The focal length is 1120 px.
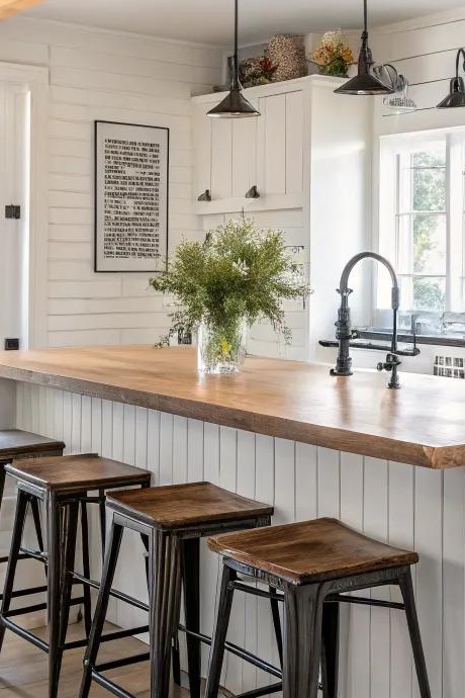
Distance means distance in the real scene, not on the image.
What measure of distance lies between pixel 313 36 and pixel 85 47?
125cm

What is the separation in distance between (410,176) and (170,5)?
1537 mm

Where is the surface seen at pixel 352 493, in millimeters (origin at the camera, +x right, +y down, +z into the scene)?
(303, 363, 2804)

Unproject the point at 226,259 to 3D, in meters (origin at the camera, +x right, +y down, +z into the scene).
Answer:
(-0.02, -0.28, 3.51)

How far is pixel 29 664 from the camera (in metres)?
3.88

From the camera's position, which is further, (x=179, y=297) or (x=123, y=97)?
(x=123, y=97)

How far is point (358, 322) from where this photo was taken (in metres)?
6.11

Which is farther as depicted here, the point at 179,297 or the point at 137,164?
the point at 137,164

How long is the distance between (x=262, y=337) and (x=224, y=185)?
899 millimetres

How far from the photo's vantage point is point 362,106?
5.93 metres

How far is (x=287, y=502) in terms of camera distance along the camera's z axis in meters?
3.09

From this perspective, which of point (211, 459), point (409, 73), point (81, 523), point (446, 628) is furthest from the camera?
point (409, 73)

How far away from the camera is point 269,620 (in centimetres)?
314

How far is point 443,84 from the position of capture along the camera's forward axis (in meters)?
5.61

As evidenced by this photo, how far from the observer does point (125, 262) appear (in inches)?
252

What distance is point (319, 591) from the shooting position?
230 cm

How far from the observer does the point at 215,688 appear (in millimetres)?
2554

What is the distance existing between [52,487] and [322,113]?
2985 millimetres

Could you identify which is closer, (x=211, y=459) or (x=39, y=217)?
(x=211, y=459)

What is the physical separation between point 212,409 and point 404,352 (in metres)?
0.77

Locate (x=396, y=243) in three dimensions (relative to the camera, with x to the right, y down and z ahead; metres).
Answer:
(0.90, -0.58, 6.02)

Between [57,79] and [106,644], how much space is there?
10.8 ft

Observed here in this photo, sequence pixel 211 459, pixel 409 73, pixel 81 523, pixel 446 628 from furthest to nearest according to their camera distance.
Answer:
pixel 409 73
pixel 81 523
pixel 211 459
pixel 446 628
